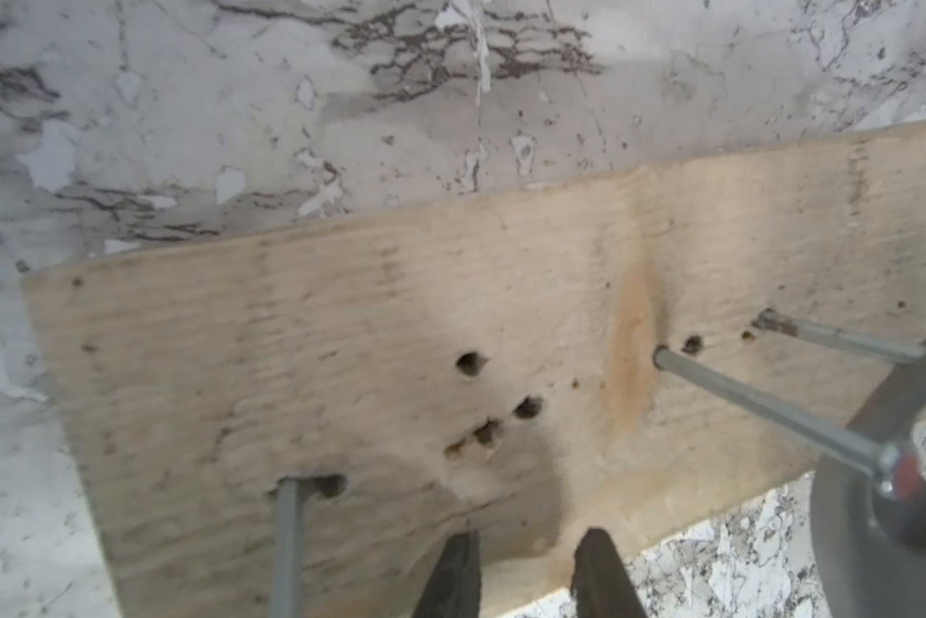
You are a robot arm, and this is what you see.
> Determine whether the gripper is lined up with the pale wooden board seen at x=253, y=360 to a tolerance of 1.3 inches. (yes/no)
no
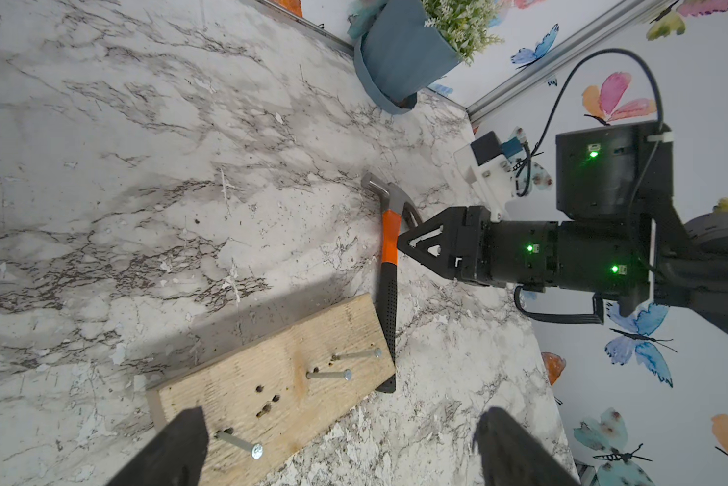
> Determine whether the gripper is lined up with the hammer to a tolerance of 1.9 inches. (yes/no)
no
